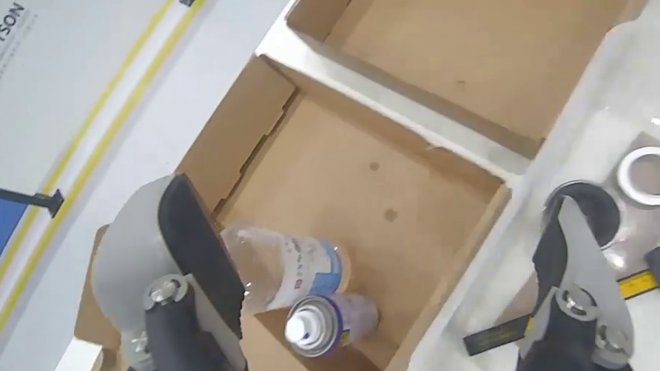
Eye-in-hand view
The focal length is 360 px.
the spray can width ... 4.0cm
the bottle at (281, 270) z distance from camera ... 26.0cm
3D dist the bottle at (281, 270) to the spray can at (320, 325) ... 4.9cm
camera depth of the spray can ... 25.8cm
